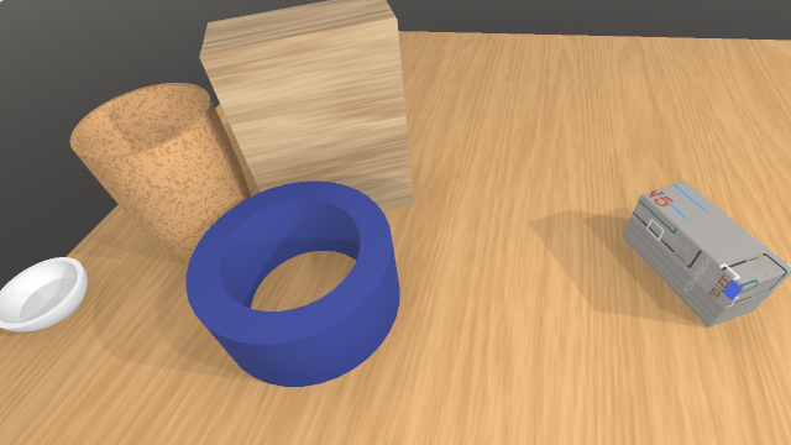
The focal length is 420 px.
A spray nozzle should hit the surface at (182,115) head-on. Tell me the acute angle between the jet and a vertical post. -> about 90°
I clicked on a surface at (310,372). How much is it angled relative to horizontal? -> about 90°
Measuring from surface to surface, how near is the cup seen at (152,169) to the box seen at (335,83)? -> about 0.4 inches
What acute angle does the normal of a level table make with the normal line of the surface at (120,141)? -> about 89°
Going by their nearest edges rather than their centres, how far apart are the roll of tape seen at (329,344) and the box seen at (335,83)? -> about 0.2 inches
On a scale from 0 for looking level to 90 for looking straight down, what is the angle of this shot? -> about 47°
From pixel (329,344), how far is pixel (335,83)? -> about 5.4 inches
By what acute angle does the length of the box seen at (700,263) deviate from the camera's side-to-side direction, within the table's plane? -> about 73°
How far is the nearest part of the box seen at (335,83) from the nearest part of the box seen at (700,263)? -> about 5.4 inches
